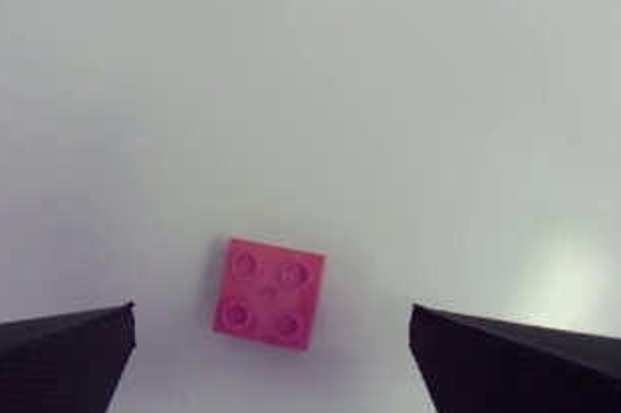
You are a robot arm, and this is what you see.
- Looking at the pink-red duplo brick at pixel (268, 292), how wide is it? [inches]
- My estimate is 1.2 in.
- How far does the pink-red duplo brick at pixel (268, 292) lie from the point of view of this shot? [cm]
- Around 13.9 cm.
